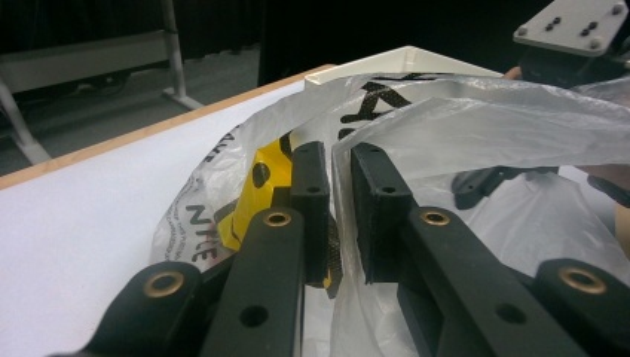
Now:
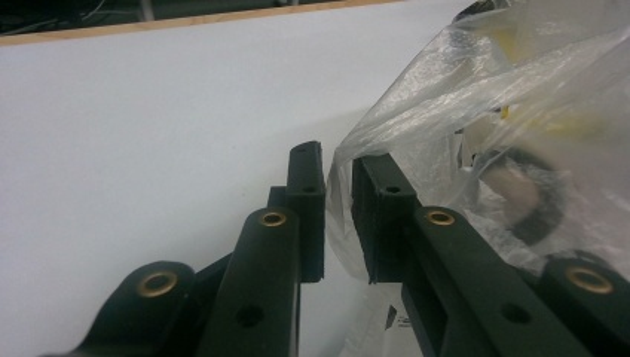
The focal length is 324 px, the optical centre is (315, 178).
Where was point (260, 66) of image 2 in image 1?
[110, 199]
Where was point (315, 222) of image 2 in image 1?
on the gripper
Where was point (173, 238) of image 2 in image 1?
out of view
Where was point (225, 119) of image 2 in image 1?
[74, 262]
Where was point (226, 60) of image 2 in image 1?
[76, 202]
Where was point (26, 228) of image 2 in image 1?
out of view
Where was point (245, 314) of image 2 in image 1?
on the gripper
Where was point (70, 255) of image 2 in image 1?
out of view
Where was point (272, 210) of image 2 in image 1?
on the gripper
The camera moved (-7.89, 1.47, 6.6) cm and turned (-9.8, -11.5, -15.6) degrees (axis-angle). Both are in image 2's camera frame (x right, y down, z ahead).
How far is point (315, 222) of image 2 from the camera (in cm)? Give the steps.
Match in image 1: it moves with the camera, so can't triangulate
Depth ≈ 8.4 cm
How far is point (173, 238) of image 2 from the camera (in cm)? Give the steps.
Match in image 1: out of view, so can't triangulate
Depth ≈ 16.3 cm
